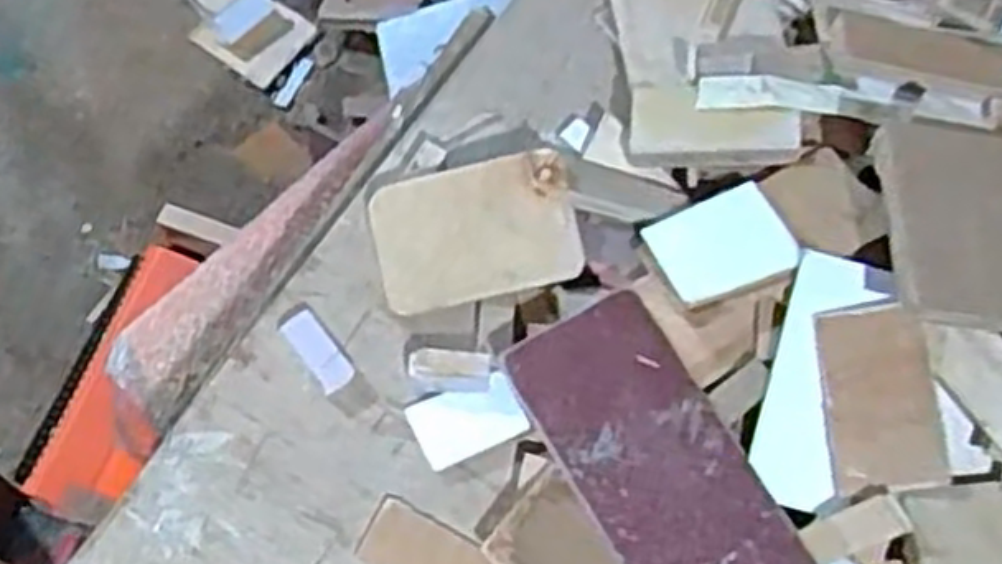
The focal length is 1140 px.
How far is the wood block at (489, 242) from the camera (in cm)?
70.7
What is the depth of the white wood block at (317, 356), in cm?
69.4
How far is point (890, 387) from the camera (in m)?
0.641
